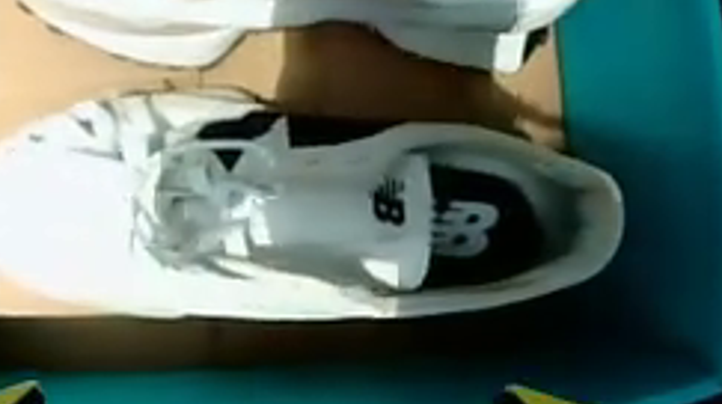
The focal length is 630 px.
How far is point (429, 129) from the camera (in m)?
0.24
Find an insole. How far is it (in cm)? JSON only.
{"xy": [485, 233], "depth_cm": 28.9}
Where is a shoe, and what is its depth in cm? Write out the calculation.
Pixel: (150, 203)
Endpoints: (294, 117), (294, 319)
Apparent size = 319 - 117 = 202 px
Real size ≈ 8.3 cm
Distance from the camera = focal length · real size / apparent size = 630 · 8.3 / 202 = 25.9 cm
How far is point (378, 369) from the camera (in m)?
0.30
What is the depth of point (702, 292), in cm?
22.2
